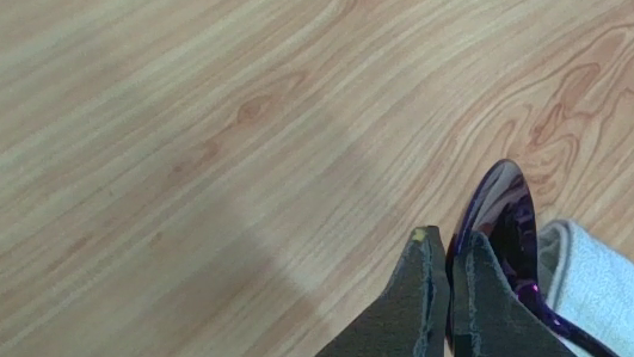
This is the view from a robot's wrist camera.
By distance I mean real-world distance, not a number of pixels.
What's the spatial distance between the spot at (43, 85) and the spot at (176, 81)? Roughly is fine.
It comes to 35 millimeters.
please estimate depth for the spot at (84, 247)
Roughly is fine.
Approximately 216 millimeters.
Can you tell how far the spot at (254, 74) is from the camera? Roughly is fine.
The depth is 247 millimeters.
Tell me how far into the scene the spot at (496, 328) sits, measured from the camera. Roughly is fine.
Maybe 95 millimeters.
